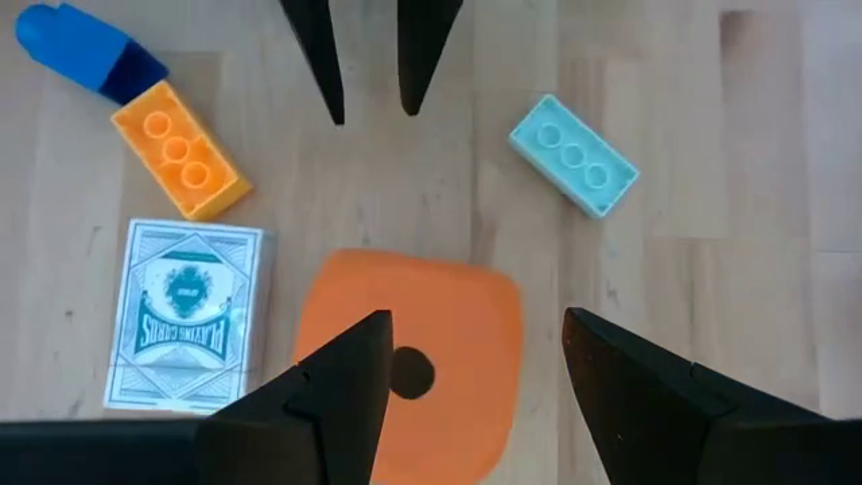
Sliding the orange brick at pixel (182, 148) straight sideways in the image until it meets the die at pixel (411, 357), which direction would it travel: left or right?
Right
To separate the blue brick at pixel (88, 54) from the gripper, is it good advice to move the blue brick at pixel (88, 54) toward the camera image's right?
No
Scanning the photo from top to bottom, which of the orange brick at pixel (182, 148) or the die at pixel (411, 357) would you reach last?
The die
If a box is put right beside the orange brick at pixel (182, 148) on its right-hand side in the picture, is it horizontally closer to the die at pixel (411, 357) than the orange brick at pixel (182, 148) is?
Yes
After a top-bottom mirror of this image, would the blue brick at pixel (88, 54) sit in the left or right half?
Left
